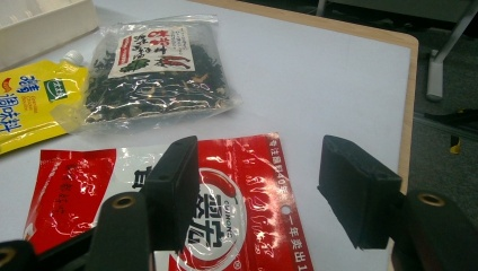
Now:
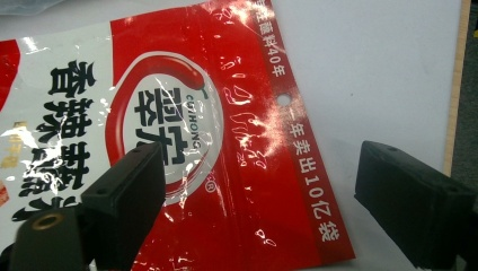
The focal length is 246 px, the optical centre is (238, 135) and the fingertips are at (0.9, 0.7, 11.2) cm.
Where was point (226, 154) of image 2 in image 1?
[248, 244]
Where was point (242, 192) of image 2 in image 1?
out of view
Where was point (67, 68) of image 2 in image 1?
[145, 170]
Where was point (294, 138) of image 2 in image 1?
[292, 237]
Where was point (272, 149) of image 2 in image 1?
[277, 243]
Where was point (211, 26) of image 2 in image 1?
[242, 154]
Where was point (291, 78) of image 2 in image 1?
[291, 195]
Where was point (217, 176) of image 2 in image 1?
[241, 258]
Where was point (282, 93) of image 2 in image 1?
[285, 205]
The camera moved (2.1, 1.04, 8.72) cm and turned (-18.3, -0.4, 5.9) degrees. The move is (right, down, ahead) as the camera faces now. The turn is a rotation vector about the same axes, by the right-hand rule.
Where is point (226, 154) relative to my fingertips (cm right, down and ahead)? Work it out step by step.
Same point in image 1: (248, 244)
Lens distortion: small
With the camera's turn undone = (248, 244) rotated by (18.3, 0.4, -5.9) degrees = (255, 158)
Shift in x = 255 - 226 = 29 px
Pixels from centre = 255 - 238 = 17 px
Depth = (focal length · move right - pixels from centre · move ahead) / shift = (246 · 2.1 - 17 · 8.72) / 29 = (516.6 - 148.24) / 29 = 368.36 / 29 = 12.7 cm
Right of the camera = (x - centre x) · depth / focal length = (226 - 238) · 12.7 / 246 = -0.6 cm
Down from the camera = (y - centre y) · depth / focal length = (154 - 135) · 12.7 / 246 = 1.0 cm
From the fingertips = (right, down, depth) - fingertips = (-0.6, 1.0, 12.7) - (0.9, 0.7, 11.2) = (-1.5, 0.3, 1.5) cm
Would the fingertips close on that exact spot? maybe
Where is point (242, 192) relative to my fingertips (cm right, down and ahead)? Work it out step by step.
Same point in image 1: out of view, so can't triangulate
Depth by eye ≈ 12.1 cm
Right of the camera = (x - centre x) · depth / focal length = (242 - 238) · 12.1 / 246 = 0.2 cm
Down from the camera = (y - centre y) · depth / focal length = (192 - 135) · 12.1 / 246 = 2.8 cm
From the fingertips = (right, down, depth) - fingertips = (0.2, 2.8, 12.1) - (0.9, 0.7, 11.2) = (-0.7, 2.1, 0.9) cm
Would the fingertips close on that exact spot? no
